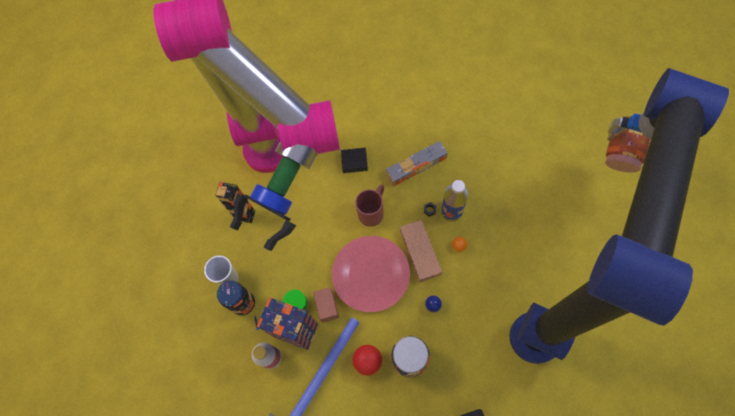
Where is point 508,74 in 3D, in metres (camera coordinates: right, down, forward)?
(0.417, -0.394, 1.642)

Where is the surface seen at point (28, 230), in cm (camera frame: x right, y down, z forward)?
(-94.9, 6.4, 155.1)

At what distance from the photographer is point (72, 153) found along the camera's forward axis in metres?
1.629

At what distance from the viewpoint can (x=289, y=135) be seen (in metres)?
1.073

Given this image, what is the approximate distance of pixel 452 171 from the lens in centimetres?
154.4

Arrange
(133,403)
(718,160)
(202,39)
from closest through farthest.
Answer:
(202,39), (133,403), (718,160)

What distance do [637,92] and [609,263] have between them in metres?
1.049

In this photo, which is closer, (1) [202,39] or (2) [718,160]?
(1) [202,39]

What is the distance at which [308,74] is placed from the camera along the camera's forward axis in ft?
5.517

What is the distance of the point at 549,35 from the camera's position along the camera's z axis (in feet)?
5.519

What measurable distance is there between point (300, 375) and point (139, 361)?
41.3cm

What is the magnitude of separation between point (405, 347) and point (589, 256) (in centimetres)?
55.3

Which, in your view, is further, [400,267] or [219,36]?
[400,267]

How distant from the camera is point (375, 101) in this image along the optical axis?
1635 mm

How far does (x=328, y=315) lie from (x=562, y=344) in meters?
0.546

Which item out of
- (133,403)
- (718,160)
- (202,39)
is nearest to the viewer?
(202,39)

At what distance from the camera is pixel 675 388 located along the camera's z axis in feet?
4.319

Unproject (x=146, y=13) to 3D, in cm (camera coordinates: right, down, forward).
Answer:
(-71.8, -63.1, 179.7)

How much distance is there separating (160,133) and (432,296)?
0.925m

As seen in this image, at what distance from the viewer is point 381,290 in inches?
56.41

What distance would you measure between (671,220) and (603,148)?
795 mm

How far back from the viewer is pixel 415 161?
4.977 ft
